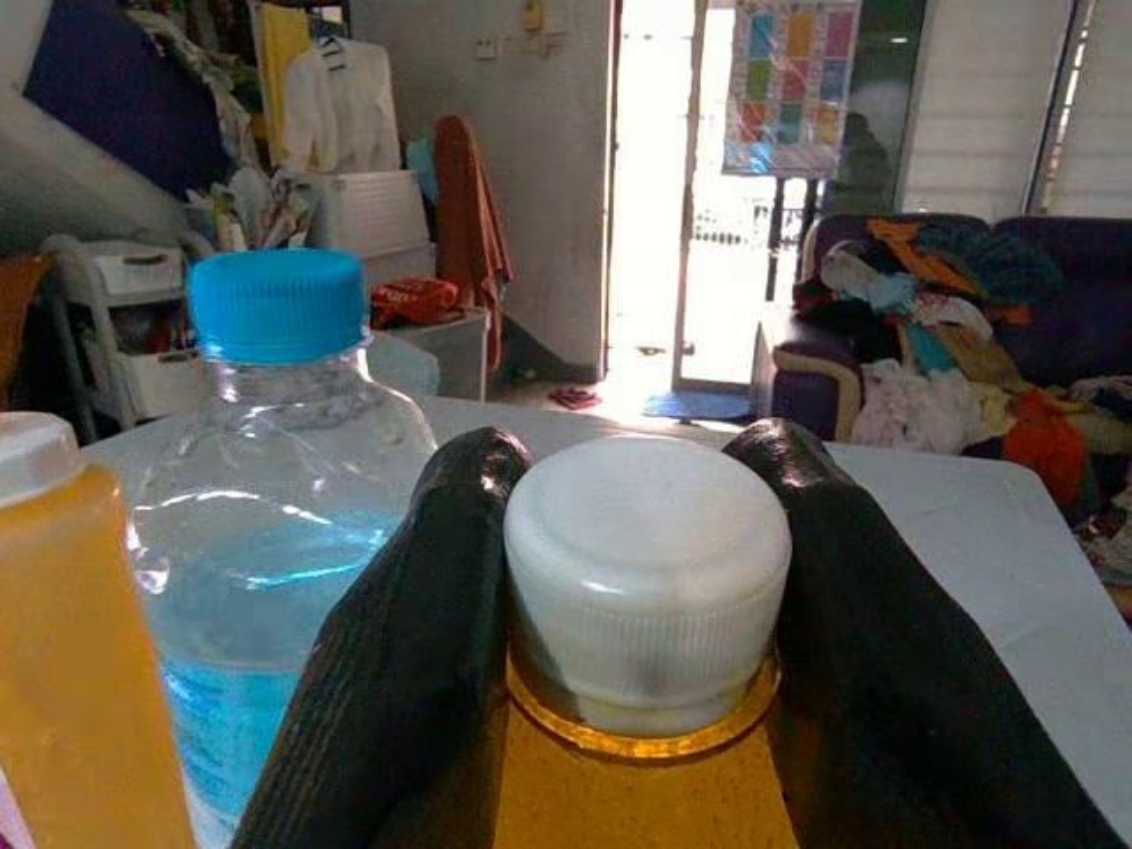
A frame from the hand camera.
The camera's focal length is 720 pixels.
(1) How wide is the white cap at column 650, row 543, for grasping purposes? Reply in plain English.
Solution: 2.4 centimeters, roughly.
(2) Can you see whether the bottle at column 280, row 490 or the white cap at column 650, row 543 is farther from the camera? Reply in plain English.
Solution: The bottle is the farther one.
